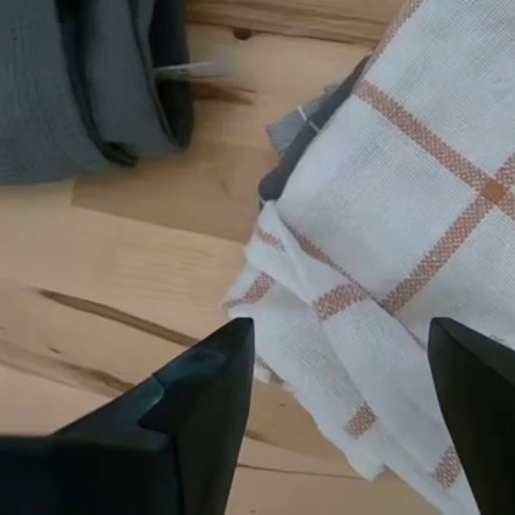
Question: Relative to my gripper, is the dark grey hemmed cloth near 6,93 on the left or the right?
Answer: Left

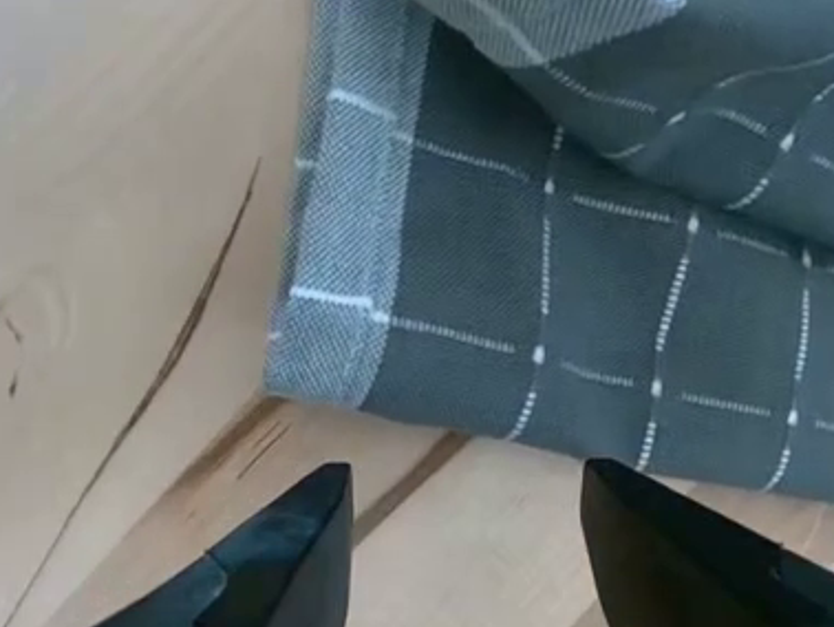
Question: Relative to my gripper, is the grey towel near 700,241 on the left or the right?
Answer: Right

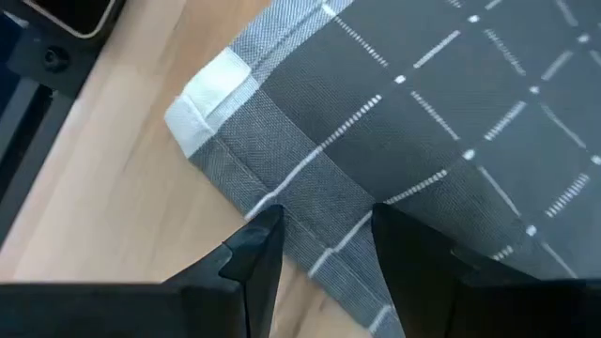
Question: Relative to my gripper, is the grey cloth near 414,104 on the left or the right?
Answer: Right

